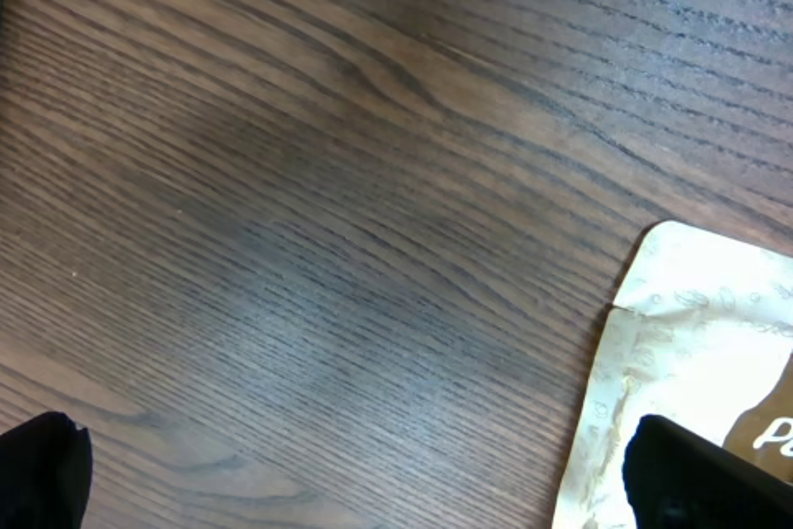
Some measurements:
remaining TCP advance to the snack bag at pixel [701, 369]: 5.1 centimeters
the snack bag at pixel [701, 369] sideways distance from gripper: right 10.3 centimeters
